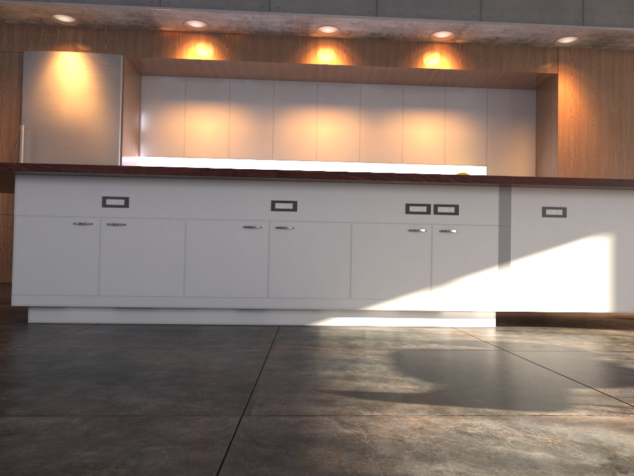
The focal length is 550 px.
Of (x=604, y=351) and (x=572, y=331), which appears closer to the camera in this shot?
(x=604, y=351)

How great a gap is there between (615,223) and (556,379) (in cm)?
204

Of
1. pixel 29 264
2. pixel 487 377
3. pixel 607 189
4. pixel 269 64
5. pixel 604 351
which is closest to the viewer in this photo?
pixel 487 377

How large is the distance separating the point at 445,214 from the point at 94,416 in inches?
101

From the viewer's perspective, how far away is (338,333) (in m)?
3.13

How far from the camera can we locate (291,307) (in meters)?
3.44

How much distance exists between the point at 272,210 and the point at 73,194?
1.22m

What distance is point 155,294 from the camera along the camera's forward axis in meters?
3.39

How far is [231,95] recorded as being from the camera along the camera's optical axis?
6096mm

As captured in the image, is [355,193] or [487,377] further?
[355,193]

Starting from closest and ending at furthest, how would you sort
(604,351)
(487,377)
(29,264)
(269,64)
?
(487,377) < (604,351) < (29,264) < (269,64)

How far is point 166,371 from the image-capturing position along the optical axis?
1959 millimetres

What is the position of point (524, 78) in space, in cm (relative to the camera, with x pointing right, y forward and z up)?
(199, 594, 186)

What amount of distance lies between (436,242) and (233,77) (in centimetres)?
364

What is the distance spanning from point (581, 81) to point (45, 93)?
545cm

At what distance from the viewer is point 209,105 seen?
6079 mm

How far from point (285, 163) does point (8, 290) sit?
10.3ft

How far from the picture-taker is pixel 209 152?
606 cm

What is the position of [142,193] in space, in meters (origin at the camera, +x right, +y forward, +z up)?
(-1.23, 3.40, 0.35)

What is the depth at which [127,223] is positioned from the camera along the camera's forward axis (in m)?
3.39

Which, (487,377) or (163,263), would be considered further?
(163,263)

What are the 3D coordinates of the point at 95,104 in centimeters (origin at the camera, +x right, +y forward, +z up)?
(-241, 540, 143)

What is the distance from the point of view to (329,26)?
5369 millimetres
